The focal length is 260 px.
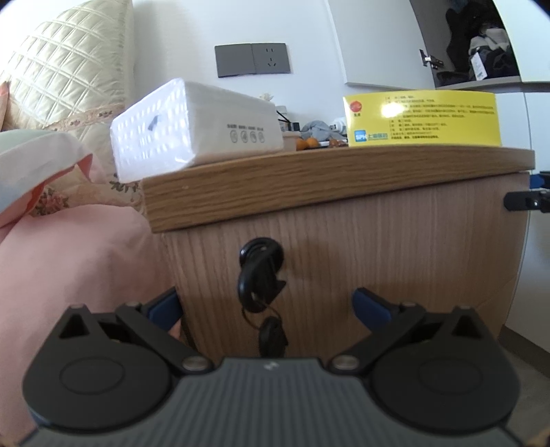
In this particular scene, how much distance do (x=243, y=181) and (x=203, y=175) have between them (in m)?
0.018

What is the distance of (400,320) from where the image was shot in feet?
0.255

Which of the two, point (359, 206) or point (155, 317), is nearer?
point (155, 317)

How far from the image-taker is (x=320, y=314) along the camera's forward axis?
14.8cm

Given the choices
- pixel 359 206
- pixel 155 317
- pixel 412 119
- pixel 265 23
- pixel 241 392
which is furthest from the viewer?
pixel 265 23

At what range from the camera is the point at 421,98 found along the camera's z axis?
0.185 meters

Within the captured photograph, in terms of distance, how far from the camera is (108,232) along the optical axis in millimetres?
232

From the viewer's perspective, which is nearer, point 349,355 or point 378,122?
point 349,355

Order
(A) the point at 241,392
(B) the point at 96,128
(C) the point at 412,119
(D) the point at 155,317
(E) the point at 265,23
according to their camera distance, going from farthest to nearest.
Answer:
1. (E) the point at 265,23
2. (B) the point at 96,128
3. (C) the point at 412,119
4. (D) the point at 155,317
5. (A) the point at 241,392

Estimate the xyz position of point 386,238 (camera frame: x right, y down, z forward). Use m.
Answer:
(0.070, 0.006, 0.146)

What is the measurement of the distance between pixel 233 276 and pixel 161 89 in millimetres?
124

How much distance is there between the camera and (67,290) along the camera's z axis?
125 millimetres

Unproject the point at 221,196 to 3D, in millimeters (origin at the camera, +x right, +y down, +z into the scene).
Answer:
(-23, -14, 110)

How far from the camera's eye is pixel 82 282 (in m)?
0.144

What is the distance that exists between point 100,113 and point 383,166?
17.46 inches

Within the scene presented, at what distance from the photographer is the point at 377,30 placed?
0.524 m

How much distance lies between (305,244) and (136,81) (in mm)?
562

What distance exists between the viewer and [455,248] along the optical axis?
0.169 m

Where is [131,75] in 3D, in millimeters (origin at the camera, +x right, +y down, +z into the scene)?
(-295, -320, 398)

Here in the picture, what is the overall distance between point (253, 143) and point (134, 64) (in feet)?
1.602

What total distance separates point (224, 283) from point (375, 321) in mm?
78

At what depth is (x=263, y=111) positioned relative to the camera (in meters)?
0.216

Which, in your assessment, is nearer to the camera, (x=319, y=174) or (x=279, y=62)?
(x=319, y=174)
